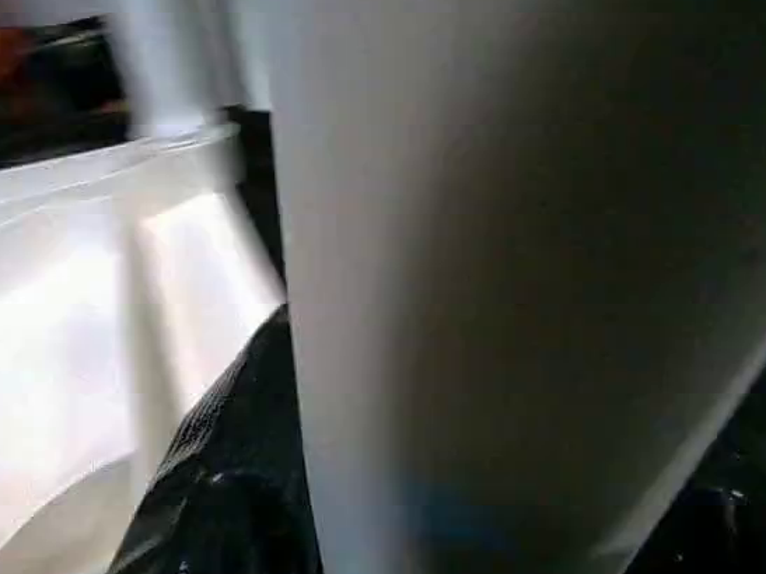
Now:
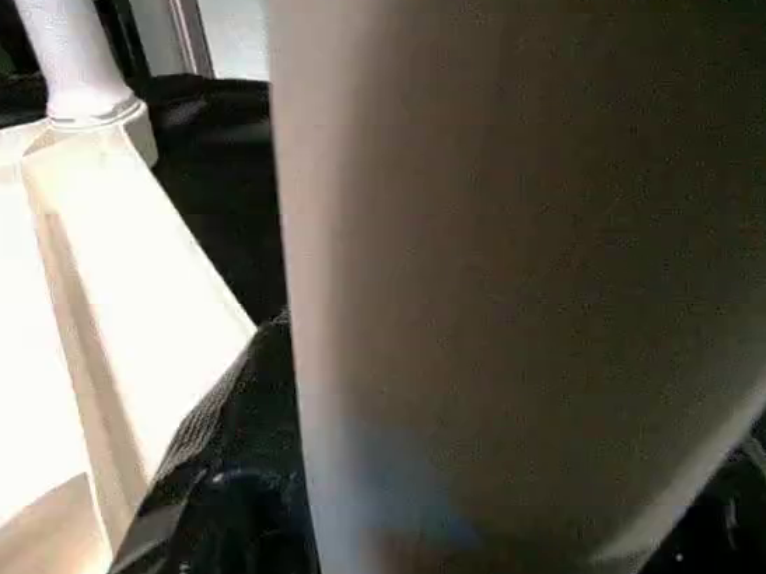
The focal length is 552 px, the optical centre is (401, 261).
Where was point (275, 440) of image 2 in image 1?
on the gripper
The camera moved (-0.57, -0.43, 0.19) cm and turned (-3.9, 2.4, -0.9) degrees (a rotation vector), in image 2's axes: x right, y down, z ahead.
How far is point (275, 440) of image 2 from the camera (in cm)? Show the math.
In image 1: it moves with the camera, so can't triangulate
Depth by eye ≈ 6.6 cm
